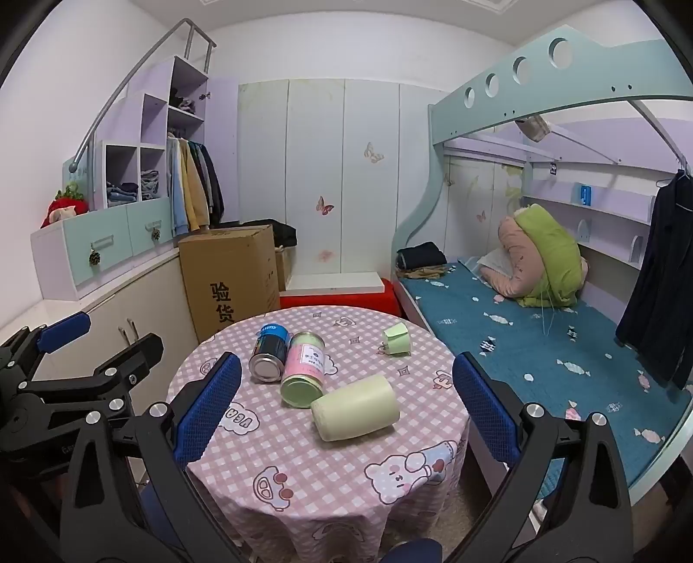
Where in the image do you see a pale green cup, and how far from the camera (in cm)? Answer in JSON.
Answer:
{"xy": [355, 406], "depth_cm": 31.1}

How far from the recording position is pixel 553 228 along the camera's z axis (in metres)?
1.247

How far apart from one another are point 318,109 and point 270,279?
122.6 centimetres

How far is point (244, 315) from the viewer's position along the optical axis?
1284 millimetres

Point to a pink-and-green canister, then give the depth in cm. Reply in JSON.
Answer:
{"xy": [303, 375], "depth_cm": 37.3}

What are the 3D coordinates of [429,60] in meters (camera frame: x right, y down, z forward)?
(0.638, -1.696, 1.471)

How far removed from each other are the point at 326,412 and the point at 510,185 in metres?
2.251

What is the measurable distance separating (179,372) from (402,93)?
2.053 m

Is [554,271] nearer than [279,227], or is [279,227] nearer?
[554,271]

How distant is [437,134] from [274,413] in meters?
1.847

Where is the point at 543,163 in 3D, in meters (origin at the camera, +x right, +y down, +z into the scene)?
(1.572, -0.924, 1.548)

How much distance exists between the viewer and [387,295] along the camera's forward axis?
1.684m

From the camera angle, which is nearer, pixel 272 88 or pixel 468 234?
pixel 272 88

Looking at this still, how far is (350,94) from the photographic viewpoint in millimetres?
1561

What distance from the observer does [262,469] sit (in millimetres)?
269

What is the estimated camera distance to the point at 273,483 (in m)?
0.251

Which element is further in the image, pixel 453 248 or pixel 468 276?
pixel 453 248

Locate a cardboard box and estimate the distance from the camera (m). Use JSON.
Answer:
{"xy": [234, 277], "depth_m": 1.207}

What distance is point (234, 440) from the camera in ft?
1.020

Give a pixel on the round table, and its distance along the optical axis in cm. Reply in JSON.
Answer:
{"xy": [303, 468], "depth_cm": 27.7}

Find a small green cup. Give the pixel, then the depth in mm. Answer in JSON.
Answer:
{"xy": [396, 339], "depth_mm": 499}

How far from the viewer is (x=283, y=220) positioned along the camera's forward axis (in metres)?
1.845
